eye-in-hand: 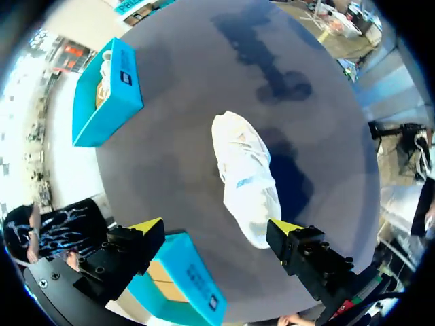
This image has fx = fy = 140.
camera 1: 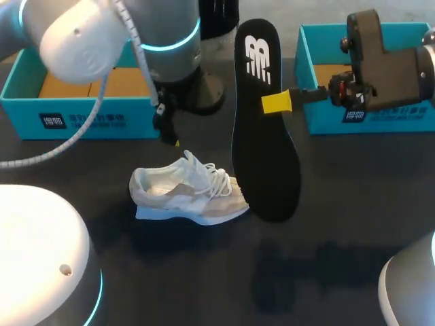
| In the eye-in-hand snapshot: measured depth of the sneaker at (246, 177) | 7.1 in |
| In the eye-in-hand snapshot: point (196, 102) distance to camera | 13.8 in |
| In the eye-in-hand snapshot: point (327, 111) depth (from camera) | 10.7 in |
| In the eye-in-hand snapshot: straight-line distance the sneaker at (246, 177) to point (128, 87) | 16.9 in |
